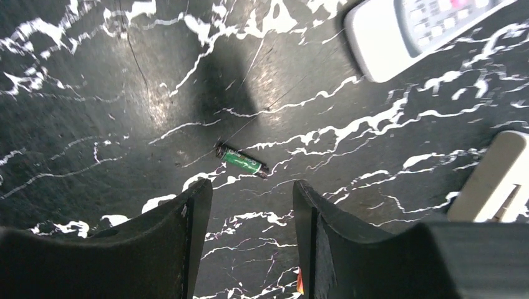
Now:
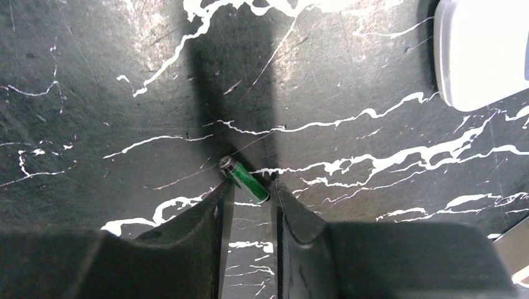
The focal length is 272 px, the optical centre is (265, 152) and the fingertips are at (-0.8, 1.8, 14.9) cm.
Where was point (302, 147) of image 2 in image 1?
[282, 124]
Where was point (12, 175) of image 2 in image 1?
[87, 162]
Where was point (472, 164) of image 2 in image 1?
[410, 128]
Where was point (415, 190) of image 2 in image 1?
[374, 153]
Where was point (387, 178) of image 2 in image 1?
[350, 144]
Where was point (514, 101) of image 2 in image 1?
[419, 76]
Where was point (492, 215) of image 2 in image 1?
[444, 173]
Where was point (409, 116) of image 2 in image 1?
[351, 94]
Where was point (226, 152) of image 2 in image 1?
[230, 133]
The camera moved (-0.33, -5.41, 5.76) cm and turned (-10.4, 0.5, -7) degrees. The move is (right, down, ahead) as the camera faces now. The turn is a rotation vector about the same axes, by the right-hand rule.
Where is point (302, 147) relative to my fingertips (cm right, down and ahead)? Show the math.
In image 1: (282, 124)
Lens distortion: small
Corrected for the turn = (282, 124) rotated by (10.4, -0.5, 7) degrees = (287, 75)
Shift in y = 75 - 147 = -72 px
Pixels from centre = 75 - 152 = -77 px
Depth = (focal length * move down - pixels from centre * move ahead) / shift = (272 * (-5.41) - (-77) * 5.76) / (-72) = (-1471.52 - (-443.52)) / (-72) = -1028 / (-72) = 14.3 cm
Right of the camera = (x - centre x) * depth / focal length = (302 - 265) * 14.3 / 272 = 1.9 cm
Down from the camera = (y - centre y) * depth / focal length = (147 - 152) * 14.3 / 272 = -0.3 cm
From the fingertips = (right, down, depth) - fingertips = (1.9, -0.3, 14.3) - (-0.8, 1.8, 14.9) = (2.7, -2.1, -0.6) cm
Between the fingers? maybe
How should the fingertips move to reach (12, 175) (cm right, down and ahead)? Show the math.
In image 1: (87, 162)
Lens distortion: small
Corrected for the turn = (87, 162) rotated by (10.4, -0.5, 7) degrees = (84, 90)
Shift in y = 90 - 175 = -85 px
Pixels from centre = 90 - 152 = -62 px
Depth = (focal length * move down - pixels from centre * move ahead) / shift = (272 * (-5.41) - (-62) * 5.76) / (-85) = (-1471.52 - (-357.12)) / (-85) = -1114.4 / (-85) = 13.1 cm
Right of the camera ~ -12.4 cm
Down from the camera ~ 1.1 cm
From the fingertips = (right, down, depth) - fingertips = (-12.4, 1.1, 13.1) - (-0.8, 1.8, 14.9) = (-11.6, -0.7, -1.8) cm
Between the fingers? no
